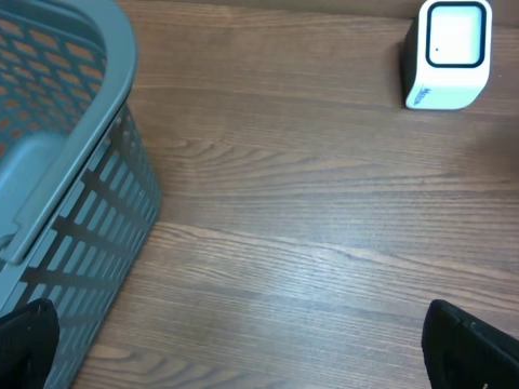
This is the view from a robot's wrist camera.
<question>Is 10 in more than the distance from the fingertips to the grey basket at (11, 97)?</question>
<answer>No.</answer>
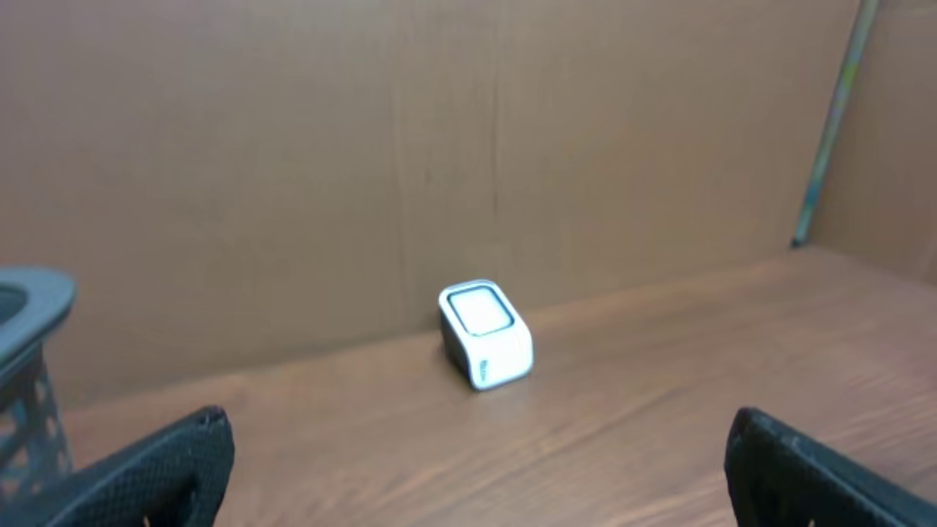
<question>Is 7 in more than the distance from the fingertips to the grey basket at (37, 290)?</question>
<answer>No.</answer>
